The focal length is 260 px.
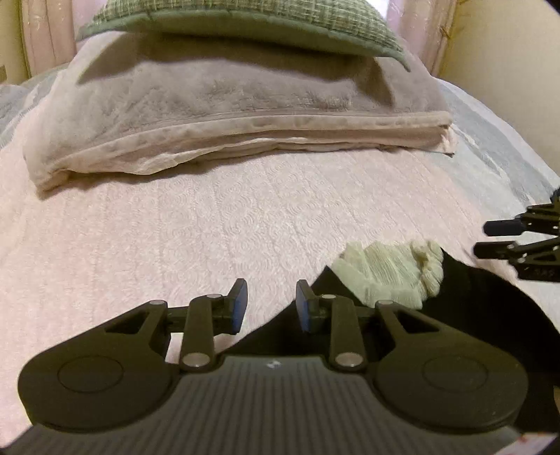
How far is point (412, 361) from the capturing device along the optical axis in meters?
0.057

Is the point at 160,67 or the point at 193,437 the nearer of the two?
the point at 193,437

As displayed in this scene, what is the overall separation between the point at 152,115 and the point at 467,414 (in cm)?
31.7

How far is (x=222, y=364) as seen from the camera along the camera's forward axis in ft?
0.202

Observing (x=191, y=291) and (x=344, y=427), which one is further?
(x=191, y=291)

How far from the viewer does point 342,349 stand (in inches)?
2.65

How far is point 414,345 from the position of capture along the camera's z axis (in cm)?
6.3

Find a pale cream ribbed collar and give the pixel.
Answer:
[389, 273]

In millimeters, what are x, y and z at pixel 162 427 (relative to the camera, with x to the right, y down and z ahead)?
(-24, 40, 38)

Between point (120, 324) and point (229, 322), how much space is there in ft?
0.141

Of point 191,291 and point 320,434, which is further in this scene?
point 191,291

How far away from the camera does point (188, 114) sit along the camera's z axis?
25.0cm

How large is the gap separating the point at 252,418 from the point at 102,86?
330mm

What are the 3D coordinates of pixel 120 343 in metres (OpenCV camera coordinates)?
(-0.047, 0.034, 0.063)

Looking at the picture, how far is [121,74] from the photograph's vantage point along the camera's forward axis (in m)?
0.219

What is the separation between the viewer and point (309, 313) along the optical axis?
0.101 m

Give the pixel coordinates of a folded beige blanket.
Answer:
(217, 122)

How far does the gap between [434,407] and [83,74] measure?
38.7cm

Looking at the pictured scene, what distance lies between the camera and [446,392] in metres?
0.043

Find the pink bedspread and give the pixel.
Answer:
(209, 228)

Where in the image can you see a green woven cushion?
(244,25)

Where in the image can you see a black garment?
[472, 315]
